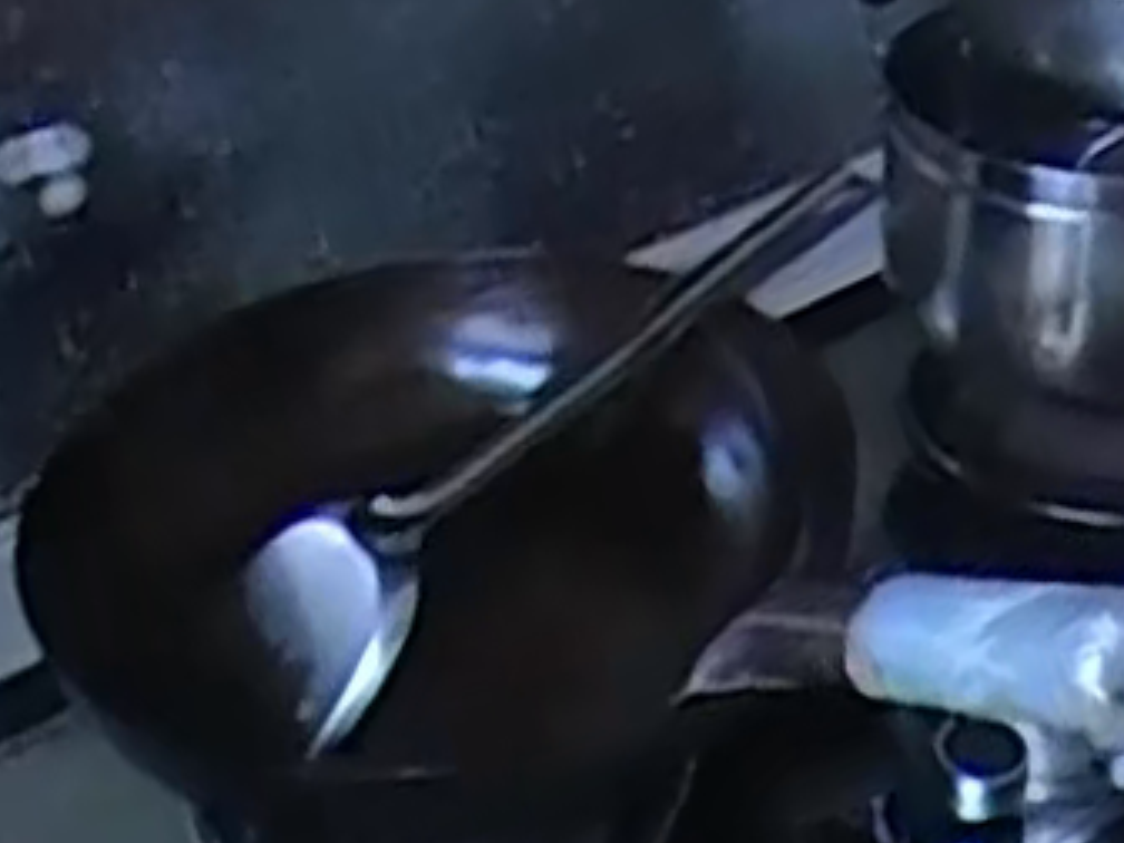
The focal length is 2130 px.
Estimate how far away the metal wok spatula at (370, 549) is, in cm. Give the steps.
Opposite edges: (875, 160), (305, 750)
True size ≈ 34.2 cm
Apparent size = sqrt((875 - 305)^2 + (750 - 160)^2) = 820 px
Depth = focal length * true size / apparent size = 2130 * 34.2 / 820 = 88.8 cm
